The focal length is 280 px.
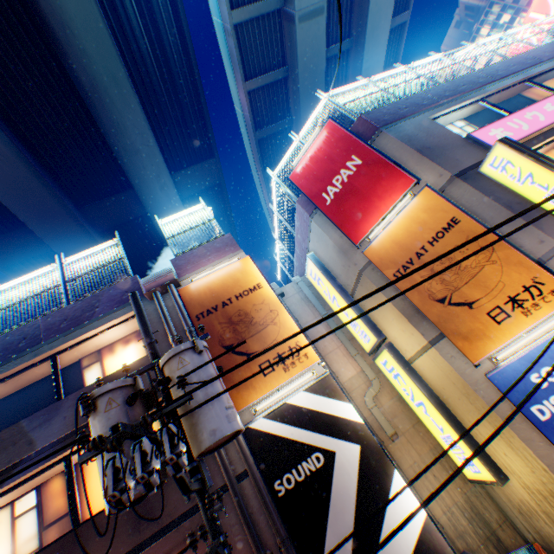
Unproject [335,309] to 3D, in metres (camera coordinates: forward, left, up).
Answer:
(11.99, -2.53, -1.41)

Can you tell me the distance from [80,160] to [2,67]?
5153mm

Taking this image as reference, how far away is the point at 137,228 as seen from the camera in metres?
23.4

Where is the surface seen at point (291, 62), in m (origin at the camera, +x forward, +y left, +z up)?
(18.28, -0.94, 14.14)

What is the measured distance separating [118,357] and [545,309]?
1187 cm

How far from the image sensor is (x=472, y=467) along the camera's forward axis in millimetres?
8289

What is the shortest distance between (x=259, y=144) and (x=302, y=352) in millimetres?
19809

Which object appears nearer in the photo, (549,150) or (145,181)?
(549,150)

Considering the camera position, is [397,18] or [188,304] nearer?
[188,304]

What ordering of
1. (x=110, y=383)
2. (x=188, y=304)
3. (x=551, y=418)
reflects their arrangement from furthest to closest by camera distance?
(x=188, y=304), (x=551, y=418), (x=110, y=383)

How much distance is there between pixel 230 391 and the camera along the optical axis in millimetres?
7250

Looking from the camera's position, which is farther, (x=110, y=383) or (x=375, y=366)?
(x=375, y=366)

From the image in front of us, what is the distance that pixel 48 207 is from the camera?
17.2 meters

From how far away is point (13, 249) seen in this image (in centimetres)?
1931

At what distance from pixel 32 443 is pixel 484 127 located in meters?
15.7

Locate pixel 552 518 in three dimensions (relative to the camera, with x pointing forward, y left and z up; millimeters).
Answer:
(6789, -6757, -5909)

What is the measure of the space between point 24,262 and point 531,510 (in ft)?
98.0

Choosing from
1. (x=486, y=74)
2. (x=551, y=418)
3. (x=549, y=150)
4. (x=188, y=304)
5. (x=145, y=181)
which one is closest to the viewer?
(x=551, y=418)

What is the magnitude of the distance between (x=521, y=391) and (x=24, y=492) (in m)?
12.7

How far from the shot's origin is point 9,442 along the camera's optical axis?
22.9ft

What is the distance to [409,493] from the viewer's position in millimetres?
5953

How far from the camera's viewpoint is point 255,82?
18578 mm

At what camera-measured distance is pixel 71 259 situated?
10289 millimetres
